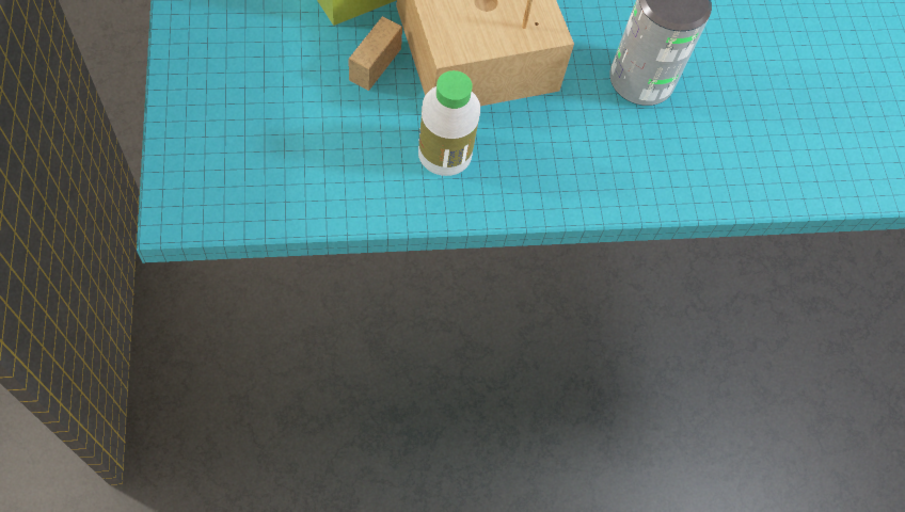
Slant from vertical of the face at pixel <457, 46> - 90 deg
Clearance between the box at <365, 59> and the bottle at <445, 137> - 7.3 centimetres
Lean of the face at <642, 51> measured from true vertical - 0 deg
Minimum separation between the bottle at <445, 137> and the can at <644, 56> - 15.9 centimetres
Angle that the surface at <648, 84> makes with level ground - 90 deg
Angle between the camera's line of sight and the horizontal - 64 deg
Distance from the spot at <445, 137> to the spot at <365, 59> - 12.8 centimetres
